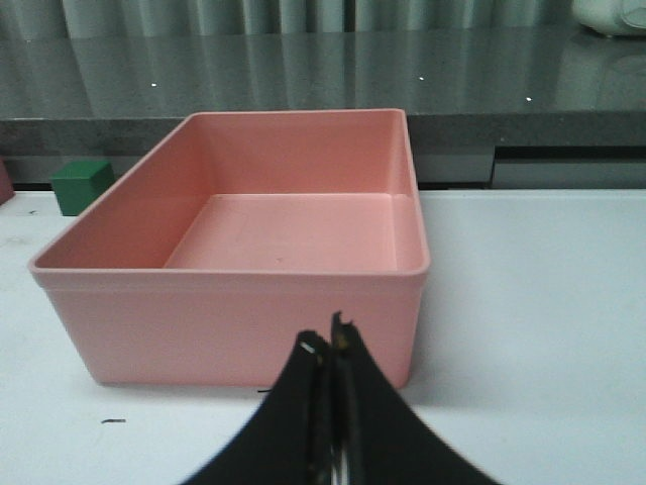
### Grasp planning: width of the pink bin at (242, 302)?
~9.4 in

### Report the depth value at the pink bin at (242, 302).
~11.6 in

